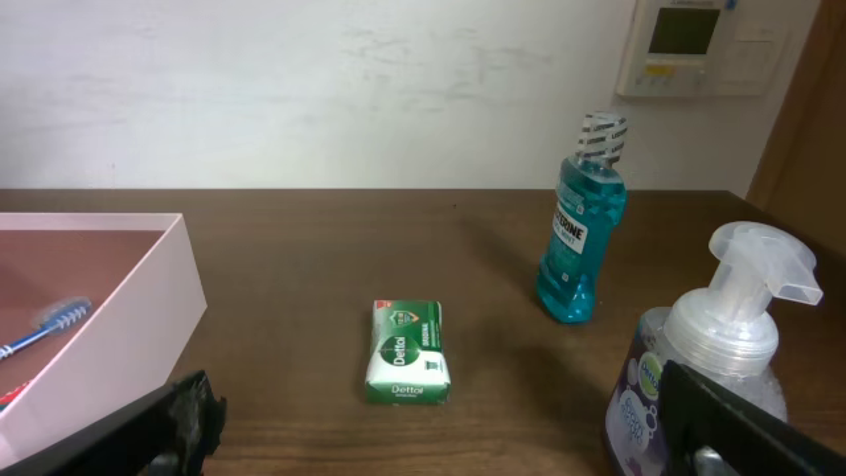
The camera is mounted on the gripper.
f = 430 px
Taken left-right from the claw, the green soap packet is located 0.009 m left.
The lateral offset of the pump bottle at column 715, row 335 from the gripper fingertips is 0.134 m right.
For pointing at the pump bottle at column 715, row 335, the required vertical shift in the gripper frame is down.
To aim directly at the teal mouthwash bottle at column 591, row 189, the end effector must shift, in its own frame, down.
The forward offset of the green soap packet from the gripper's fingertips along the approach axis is 0.148 m.
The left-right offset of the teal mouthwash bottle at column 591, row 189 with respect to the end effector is 0.130 m right.
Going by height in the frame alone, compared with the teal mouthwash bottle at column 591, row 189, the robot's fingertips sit lower.
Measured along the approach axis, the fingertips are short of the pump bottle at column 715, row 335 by 0.086 m.
